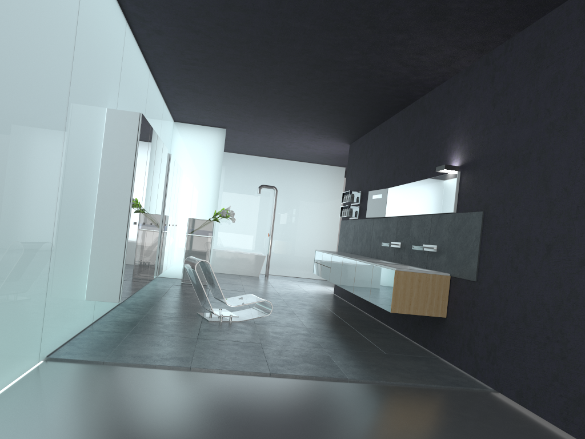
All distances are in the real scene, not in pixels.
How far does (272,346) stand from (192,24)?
4.04m

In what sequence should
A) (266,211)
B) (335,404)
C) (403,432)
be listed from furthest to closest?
1. (266,211)
2. (335,404)
3. (403,432)

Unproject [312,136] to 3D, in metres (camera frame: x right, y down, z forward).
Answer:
(0.48, -2.28, 12.26)

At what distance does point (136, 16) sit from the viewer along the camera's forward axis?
20.1 feet

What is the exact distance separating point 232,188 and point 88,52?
1137cm

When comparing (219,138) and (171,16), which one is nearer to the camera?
(171,16)

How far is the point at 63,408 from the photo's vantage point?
11.6 feet

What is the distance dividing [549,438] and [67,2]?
525cm

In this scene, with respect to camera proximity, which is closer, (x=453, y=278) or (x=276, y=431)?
(x=276, y=431)

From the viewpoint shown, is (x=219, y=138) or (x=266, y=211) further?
(x=266, y=211)

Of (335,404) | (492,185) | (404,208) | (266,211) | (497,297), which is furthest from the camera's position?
(266,211)

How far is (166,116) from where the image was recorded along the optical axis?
35.6 feet

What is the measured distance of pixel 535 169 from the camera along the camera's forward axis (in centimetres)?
489

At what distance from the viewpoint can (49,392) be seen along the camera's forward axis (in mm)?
3796

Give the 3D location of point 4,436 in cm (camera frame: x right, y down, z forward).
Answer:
(-171, 122, 301)

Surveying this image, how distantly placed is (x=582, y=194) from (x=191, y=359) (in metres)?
3.88

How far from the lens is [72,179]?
15.9ft

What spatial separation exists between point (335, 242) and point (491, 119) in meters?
11.0

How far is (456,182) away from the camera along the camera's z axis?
6.48m

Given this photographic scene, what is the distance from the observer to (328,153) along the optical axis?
14.4m

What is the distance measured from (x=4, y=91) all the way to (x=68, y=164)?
148 cm

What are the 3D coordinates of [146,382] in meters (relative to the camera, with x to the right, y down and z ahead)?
(-1.23, 1.29, 4.28)

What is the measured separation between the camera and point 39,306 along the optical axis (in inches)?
170
